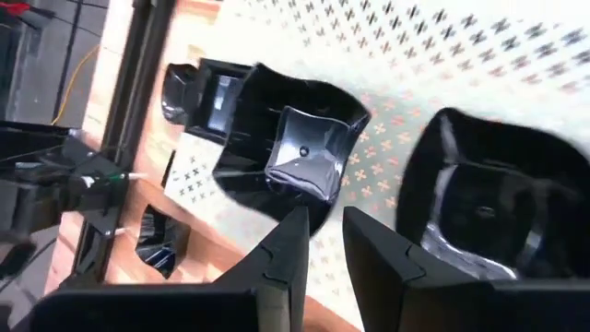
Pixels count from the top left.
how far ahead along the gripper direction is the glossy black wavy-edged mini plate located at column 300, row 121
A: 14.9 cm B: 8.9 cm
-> B
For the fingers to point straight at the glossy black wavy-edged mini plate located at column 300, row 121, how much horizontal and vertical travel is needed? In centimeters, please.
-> 1.1 cm left and 1.6 cm up
